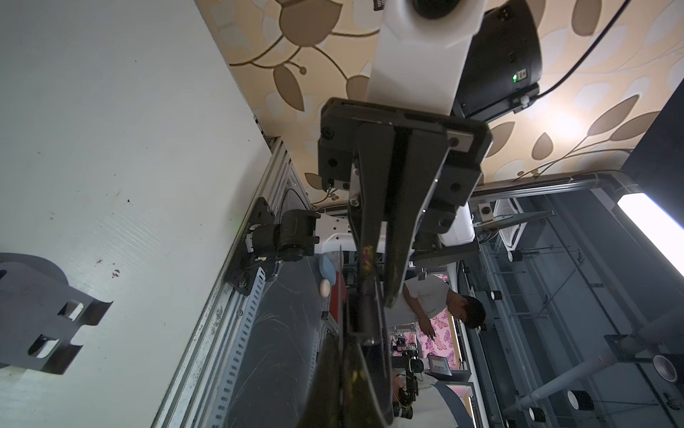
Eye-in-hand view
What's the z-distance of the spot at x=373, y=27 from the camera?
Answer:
0.499 m
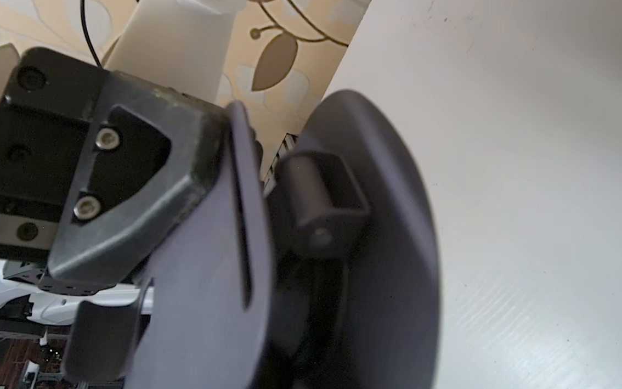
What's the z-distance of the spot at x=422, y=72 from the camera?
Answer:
0.401 m
